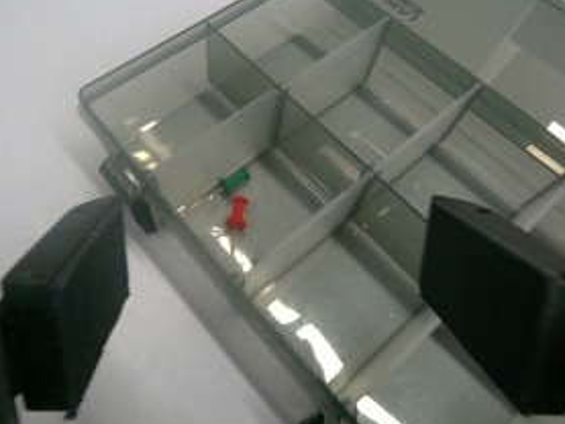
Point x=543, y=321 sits 2.8 inches from the camera.
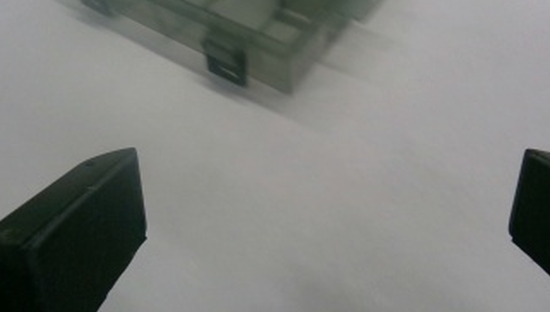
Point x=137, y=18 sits 9.8 inches from the camera.
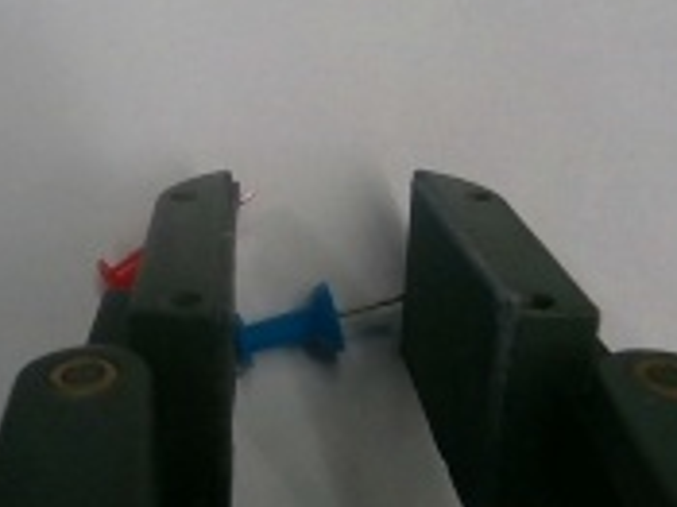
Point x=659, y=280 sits 4.6 inches from the camera.
